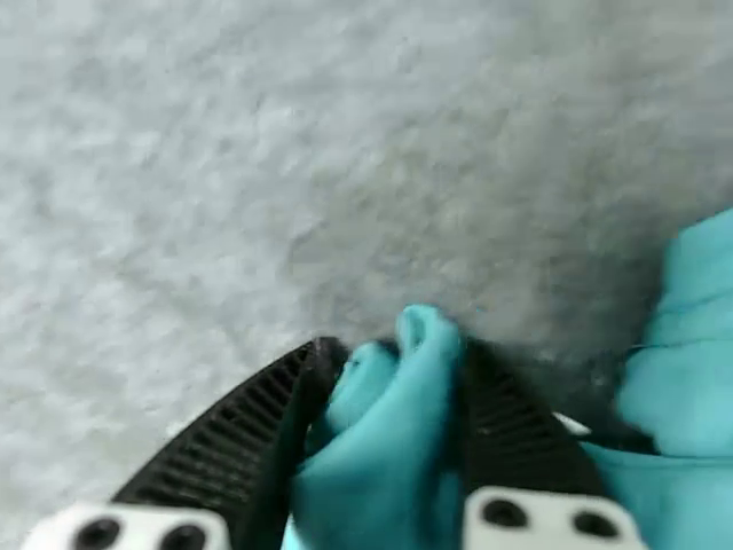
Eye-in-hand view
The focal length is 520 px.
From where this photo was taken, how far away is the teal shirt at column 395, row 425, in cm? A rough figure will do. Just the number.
10
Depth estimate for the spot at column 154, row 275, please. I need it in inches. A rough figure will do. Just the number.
4
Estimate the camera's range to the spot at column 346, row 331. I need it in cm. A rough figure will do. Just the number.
12
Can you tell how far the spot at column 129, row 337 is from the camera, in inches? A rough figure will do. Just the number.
5
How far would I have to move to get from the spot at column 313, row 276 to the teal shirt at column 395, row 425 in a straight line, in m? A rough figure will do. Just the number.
0.04
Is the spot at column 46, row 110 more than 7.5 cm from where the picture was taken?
yes
